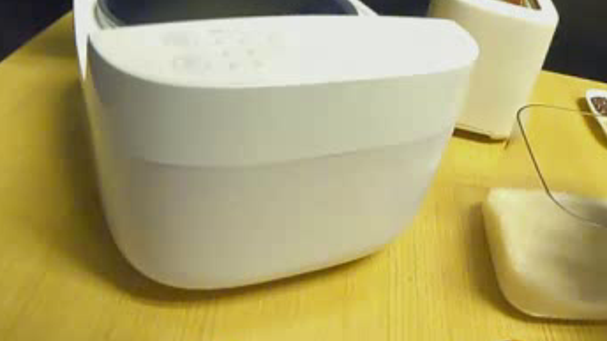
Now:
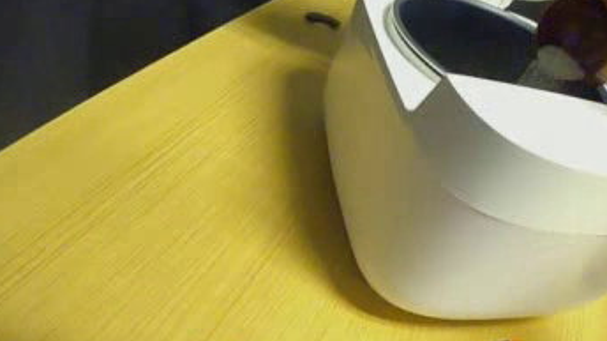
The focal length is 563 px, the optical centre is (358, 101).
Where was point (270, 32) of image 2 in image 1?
[49, 54]
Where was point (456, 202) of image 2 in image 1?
[153, 162]
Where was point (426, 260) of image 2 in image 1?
[174, 231]
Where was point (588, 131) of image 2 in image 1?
[255, 51]
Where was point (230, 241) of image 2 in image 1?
[11, 260]
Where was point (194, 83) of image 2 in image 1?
out of view
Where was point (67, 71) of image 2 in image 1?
out of view
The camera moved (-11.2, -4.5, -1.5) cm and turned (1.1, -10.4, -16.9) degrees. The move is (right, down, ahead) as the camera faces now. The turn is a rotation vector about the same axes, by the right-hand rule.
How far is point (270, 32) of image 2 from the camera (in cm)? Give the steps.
Same point in image 1: (49, 54)
Lens distortion: too large to triangulate
Depth ≈ 65.1 cm
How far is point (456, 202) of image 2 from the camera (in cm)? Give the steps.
Same point in image 1: (153, 162)
Lens distortion: too large to triangulate
Depth ≈ 28.3 cm
